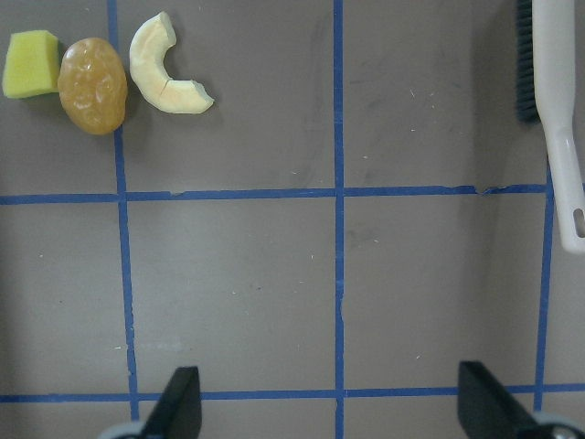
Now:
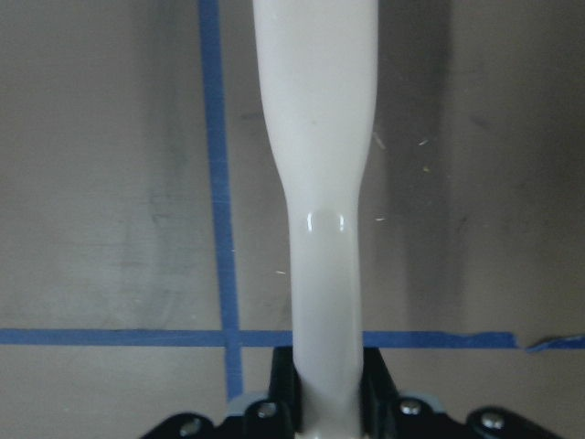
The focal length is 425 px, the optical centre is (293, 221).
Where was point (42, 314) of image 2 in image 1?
[243, 182]
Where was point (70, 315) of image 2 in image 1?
[258, 182]
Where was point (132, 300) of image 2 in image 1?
[291, 173]
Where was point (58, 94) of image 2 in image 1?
[264, 71]
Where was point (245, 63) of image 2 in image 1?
[352, 58]
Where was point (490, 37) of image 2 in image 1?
[459, 48]
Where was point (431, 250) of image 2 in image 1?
[436, 145]
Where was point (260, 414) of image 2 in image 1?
on the gripper
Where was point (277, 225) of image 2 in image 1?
[364, 134]
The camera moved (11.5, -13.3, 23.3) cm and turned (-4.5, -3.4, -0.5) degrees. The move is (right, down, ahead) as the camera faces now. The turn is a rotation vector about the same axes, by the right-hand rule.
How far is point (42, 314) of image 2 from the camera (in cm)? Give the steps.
Match in image 1: (243, 182)
Lens distortion: small
With the camera's turn undone = (243, 182) rotated by (4.5, 3.4, 0.5) degrees = (269, 148)
Shift in x = 269 - 42 = 227 px
Pixels from centre = 269 - 293 = -24 px
Depth = (focal length × move right - pixels from centre × move ahead) / shift = (425 × 11.5 - (-24) × 23.3) / 227 = (4887.5 - (-559.2)) / 227 = 5446.7 / 227 = 24.0 cm
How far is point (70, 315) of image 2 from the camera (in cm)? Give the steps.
Match in image 1: (258, 182)
Lens distortion: small
With the camera's turn undone = (258, 182) rotated by (4.5, 3.4, 0.5) degrees = (284, 148)
Shift in x = 284 - 70 = 214 px
Pixels from centre = 284 - 293 = -9 px
Depth = (focal length × move right - pixels from centre × move ahead) / shift = (425 × 11.5 - (-9) × 23.3) / 214 = (4887.5 - (-209.7)) / 214 = 5097.2 / 214 = 23.8 cm
